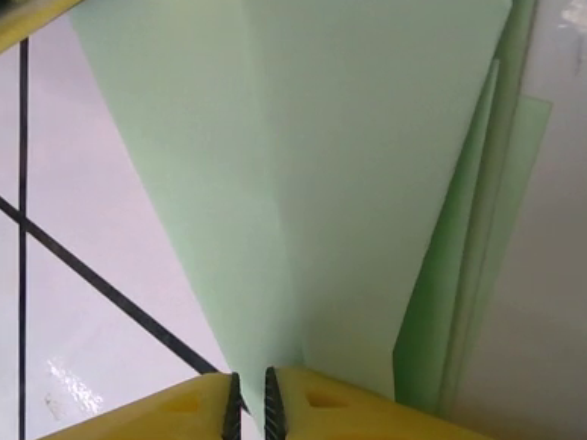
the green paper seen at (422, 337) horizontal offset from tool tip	Right by 22 mm
